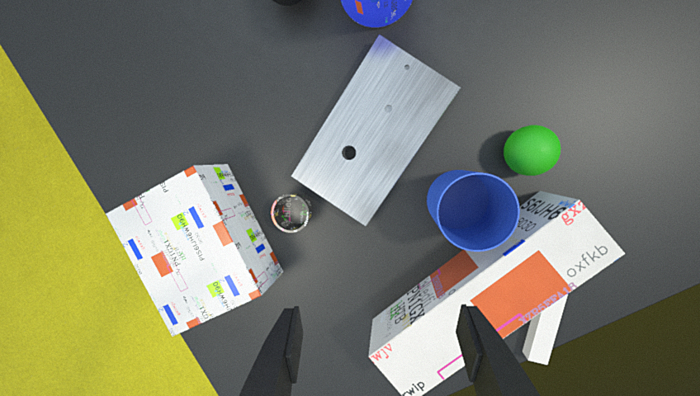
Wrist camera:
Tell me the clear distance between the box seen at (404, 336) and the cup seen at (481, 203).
1 cm

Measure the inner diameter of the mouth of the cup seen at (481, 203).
5 cm

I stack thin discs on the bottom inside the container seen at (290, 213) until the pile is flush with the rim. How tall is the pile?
2 cm

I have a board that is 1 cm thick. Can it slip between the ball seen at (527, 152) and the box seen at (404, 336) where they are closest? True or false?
true

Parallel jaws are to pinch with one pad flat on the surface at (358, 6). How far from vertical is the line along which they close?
90°

